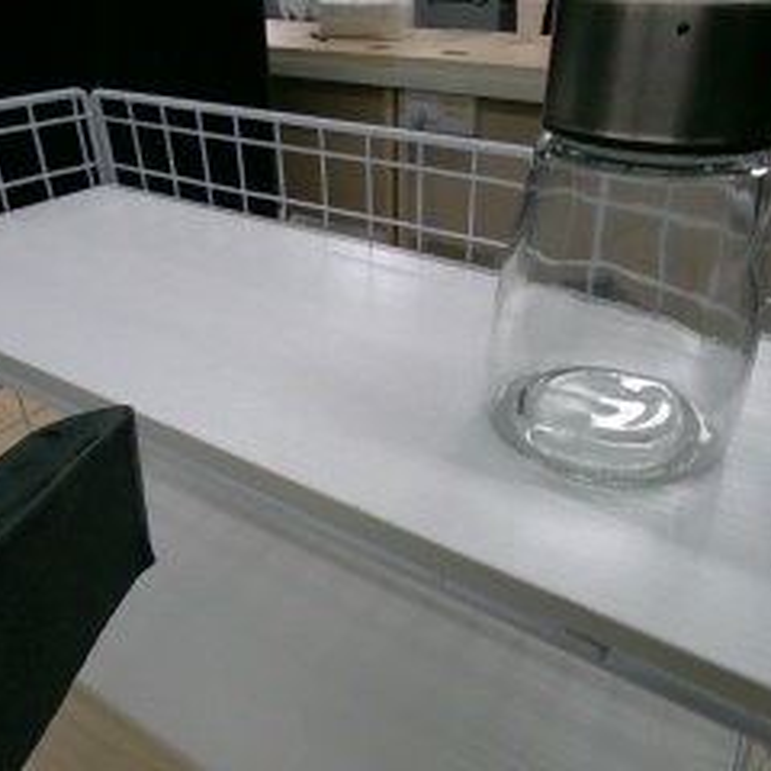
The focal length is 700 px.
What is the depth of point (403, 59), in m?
1.496
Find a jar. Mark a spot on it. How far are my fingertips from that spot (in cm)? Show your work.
Where the fingertips would meet: pixel (452, 426), depth ≈ 11.2 cm
Jar: pixel (631, 281), depth ≈ 14.9 cm
Forward = object depth - fingertip depth = 14.9 - 11.2 = 3.7 cm
Right of the fingertips ≈ 4.1 cm
Down from the fingertips ≈ -2.9 cm
Straight-line distance = √(forward² + right² + down²) = √(3.7² + 4.1² + (-2.9)²) = 6.2 cm
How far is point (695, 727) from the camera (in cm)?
32.5
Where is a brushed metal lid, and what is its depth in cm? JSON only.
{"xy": [669, 69], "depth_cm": 12.9}
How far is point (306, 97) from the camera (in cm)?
168.4
